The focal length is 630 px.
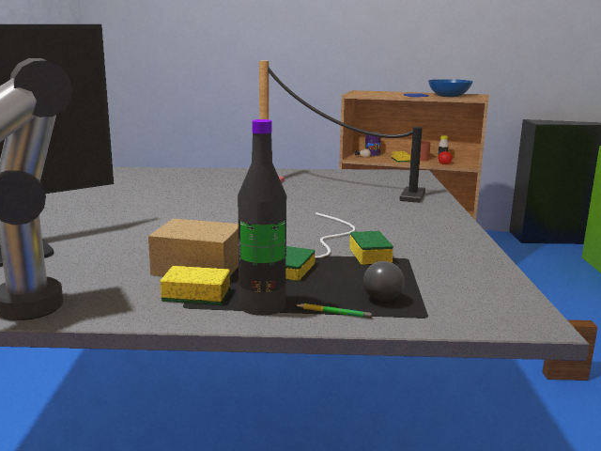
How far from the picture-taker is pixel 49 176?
1.25 meters

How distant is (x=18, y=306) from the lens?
0.94m

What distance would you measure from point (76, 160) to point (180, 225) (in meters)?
0.30

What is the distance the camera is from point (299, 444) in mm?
1918

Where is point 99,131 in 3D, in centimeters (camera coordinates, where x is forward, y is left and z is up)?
(129.6, 42.4, 19.9)

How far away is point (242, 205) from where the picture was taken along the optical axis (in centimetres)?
94.6

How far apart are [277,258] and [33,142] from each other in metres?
0.40

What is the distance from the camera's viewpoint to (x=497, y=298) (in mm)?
1073

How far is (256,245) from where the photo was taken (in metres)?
0.95

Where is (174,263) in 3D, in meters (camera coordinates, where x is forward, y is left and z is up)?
(1.119, 0.228, -0.069)

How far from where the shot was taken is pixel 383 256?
120.7cm

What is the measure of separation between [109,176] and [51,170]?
0.411 feet

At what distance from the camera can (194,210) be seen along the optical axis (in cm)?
154.5

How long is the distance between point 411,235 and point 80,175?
72.4 centimetres

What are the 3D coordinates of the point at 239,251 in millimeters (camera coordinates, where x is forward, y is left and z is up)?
(978, 95, -41)

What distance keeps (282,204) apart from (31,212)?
37.7 cm

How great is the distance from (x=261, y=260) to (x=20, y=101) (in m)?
0.42

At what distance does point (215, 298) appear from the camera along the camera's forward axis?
3.332ft
